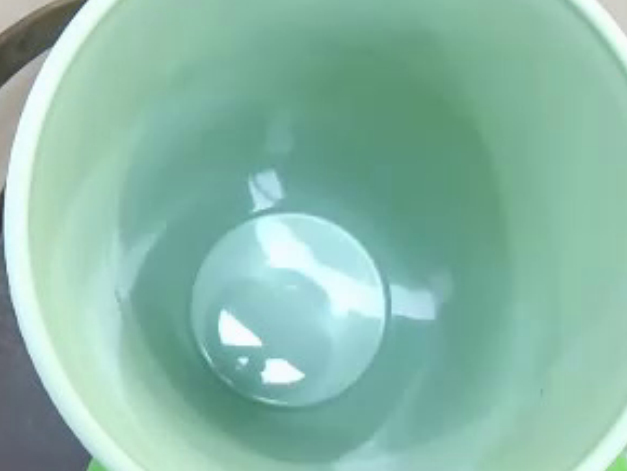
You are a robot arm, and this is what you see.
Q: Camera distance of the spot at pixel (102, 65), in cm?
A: 9.7 centimetres
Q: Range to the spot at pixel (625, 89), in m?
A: 0.095 metres
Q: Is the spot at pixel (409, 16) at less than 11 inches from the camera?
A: yes
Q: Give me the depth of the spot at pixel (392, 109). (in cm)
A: 14.2 centimetres
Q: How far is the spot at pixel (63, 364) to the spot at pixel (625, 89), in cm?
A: 7.7 centimetres
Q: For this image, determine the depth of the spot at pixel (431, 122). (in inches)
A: 5.4 inches
